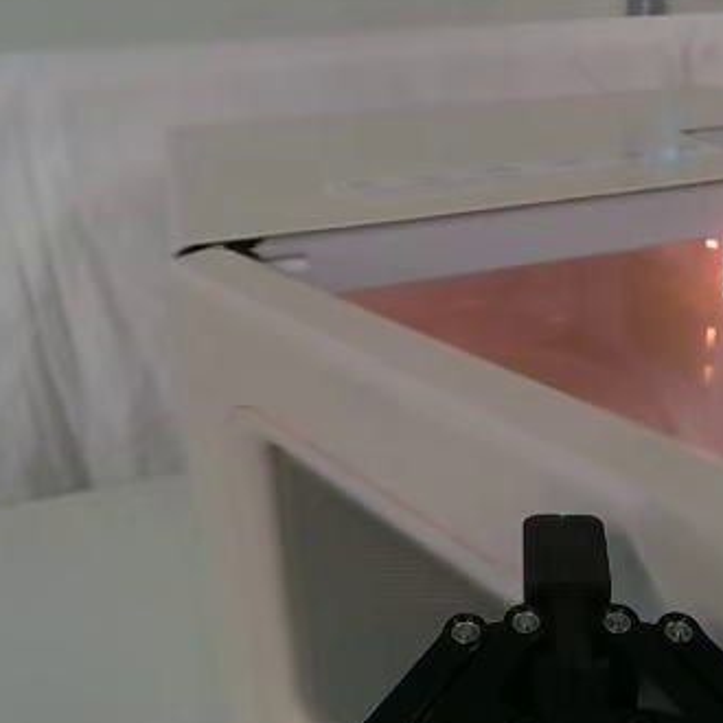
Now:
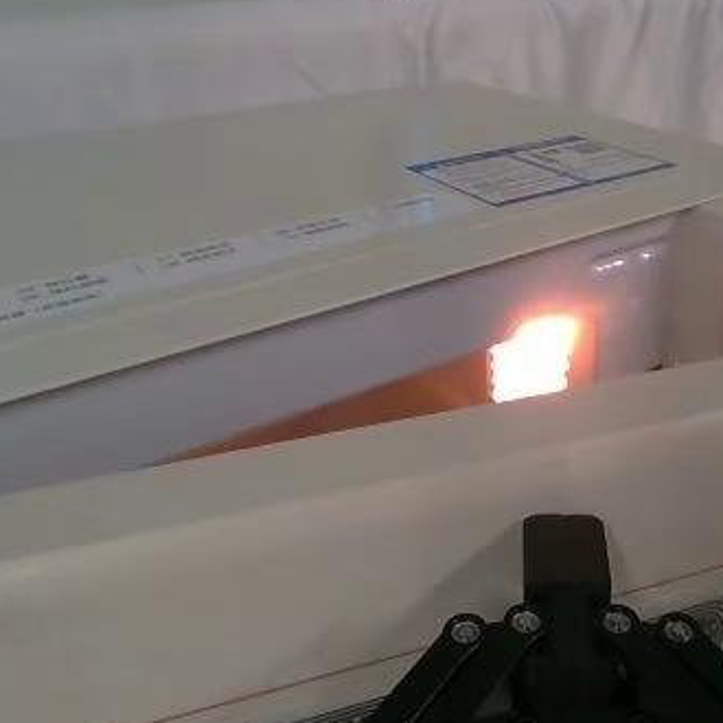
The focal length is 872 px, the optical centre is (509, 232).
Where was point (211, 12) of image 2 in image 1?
[527, 29]
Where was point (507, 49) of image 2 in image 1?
out of view
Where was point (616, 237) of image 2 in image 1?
out of view
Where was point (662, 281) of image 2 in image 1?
out of view
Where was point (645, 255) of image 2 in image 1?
out of view
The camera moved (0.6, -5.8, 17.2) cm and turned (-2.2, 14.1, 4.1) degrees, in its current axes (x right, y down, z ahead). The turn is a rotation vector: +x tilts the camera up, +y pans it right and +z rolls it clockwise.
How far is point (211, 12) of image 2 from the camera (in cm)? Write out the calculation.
Match in image 1: (527, 29)
Lens distortion: small
Corrected for the turn = (527, 29) rotated by (2.2, -14.1, -4.1) degrees = (292, -6)
Disparity in x = 292 - 211 = 81 px
Pixels from centre = 292 - 509 = -217 px
Depth = (focal length * move right - pixels from centre * move ahead) / disparity = (872 * 0.6 - (-217) * 17.2) / 81 = (523.2 - (-3732.4)) / 81 = 4255.6 / 81 = 52.5 cm
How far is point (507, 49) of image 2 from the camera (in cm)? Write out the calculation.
Match in image 1: out of view, so can't triangulate
Depth by eye: about 63.8 cm
